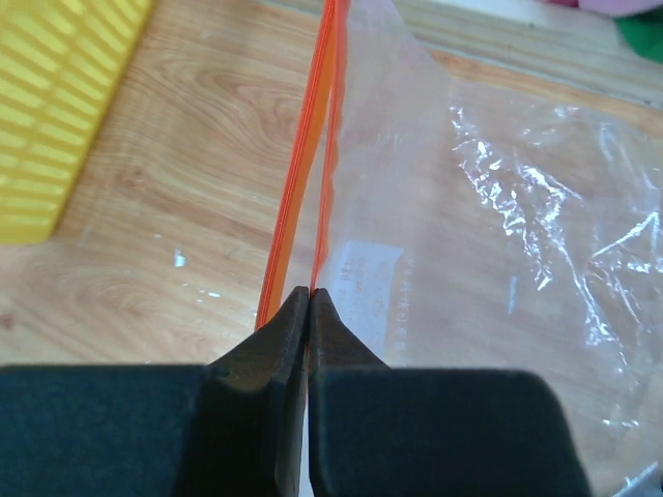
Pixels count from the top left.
Judging by depth only, is pixel [208, 132] nearer to the viewer than pixel [618, 388]? Answer yes or no.
Answer: No.
camera to pixel [355, 321] distance pls
(in centimetres) A rough figure will do. Tell me briefly.
Answer: Looks like 29 centimetres.
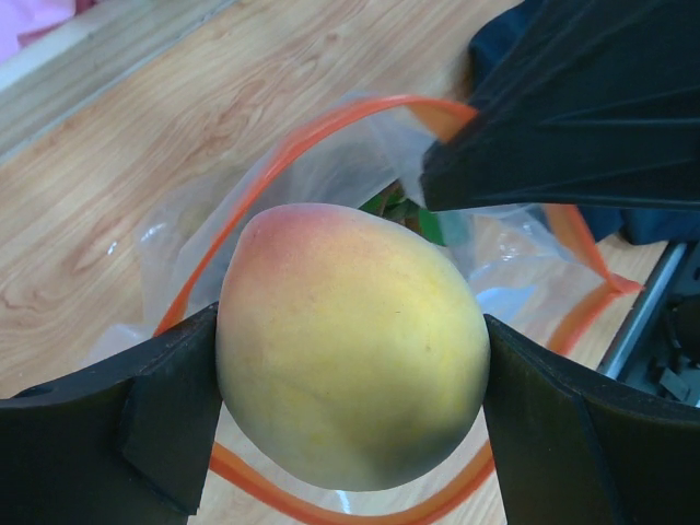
Judging by depth only, is pixel [481, 397] nearer to the viewer than pixel [631, 51]? Answer yes or no.
Answer: No.
camera to pixel [601, 468] distance pls
(in centimetres) A rough figure will do. Tell me briefly.
Answer: Looks like 7 centimetres.
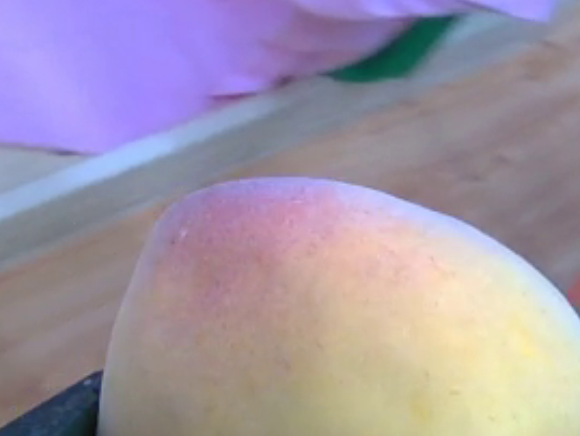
Judging by depth only, is pixel [514, 9] nearer to the viewer than pixel [440, 67]? Answer yes or no.
Answer: Yes.
camera to pixel [277, 223] distance pls
(in centimetres) A rough figure will do. Tell me briefly.
Answer: Looks like 11 centimetres.
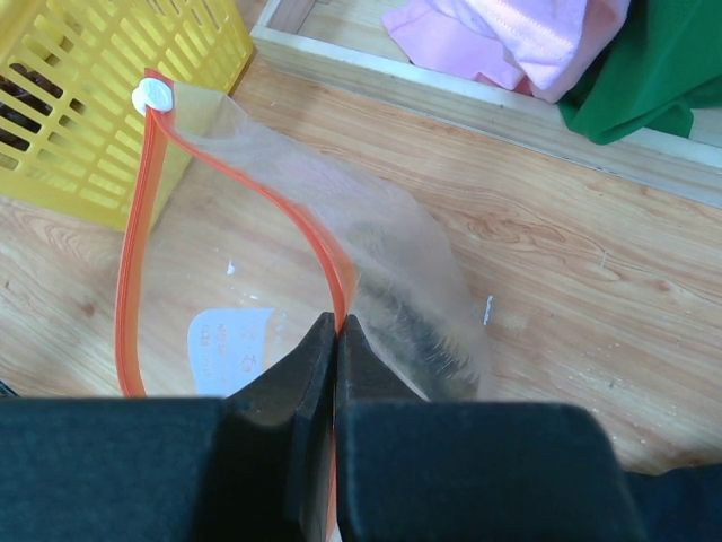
Judging by depth only, is pixel [26, 217] nearer to the viewer than pixel [361, 386]? Answer yes or no.
Answer: No.
camera to pixel [302, 386] distance pls
(in centimetres) A rough figure will do. Tell me briefly.
Answer: Looks like 8 centimetres.
